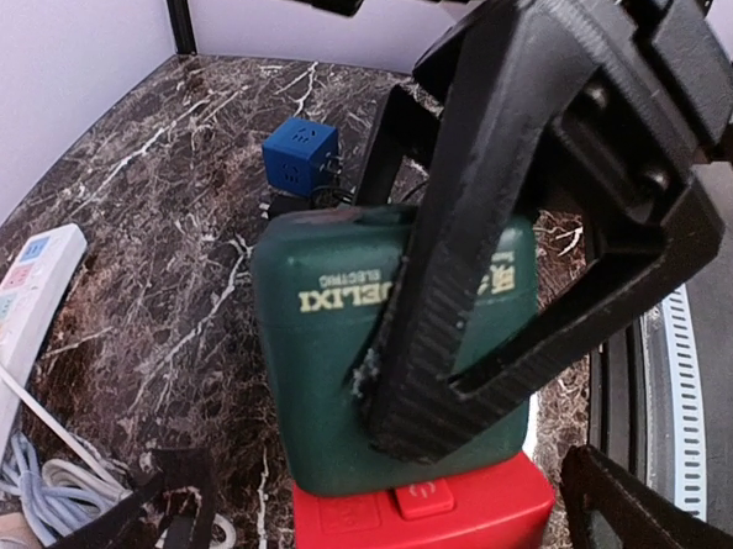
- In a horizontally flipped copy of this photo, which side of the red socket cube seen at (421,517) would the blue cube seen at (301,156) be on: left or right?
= right
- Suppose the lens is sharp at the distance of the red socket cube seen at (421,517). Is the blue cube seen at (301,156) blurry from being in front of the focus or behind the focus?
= behind the focus
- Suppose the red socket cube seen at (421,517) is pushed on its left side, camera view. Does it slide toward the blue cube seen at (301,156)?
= no
